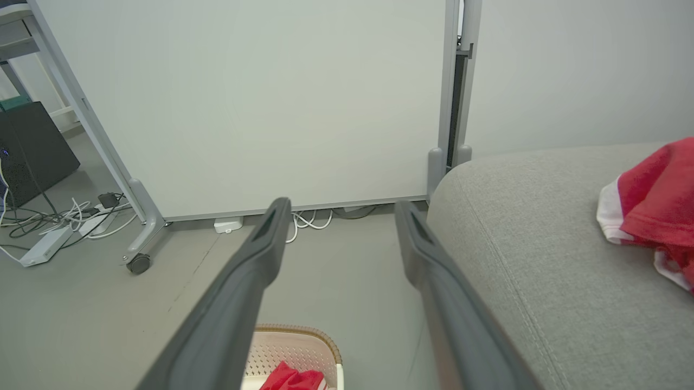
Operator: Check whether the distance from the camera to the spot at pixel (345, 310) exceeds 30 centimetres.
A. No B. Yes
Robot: B.
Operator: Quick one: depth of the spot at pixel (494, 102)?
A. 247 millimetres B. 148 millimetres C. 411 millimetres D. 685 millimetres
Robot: D.
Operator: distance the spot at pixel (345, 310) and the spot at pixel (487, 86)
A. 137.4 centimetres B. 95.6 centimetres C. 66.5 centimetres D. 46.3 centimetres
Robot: C.
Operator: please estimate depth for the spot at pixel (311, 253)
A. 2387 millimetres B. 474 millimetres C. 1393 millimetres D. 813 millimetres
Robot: D.
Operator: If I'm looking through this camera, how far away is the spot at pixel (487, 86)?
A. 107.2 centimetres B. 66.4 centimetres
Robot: B.
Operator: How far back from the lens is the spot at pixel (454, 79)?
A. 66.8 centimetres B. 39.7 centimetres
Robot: A.
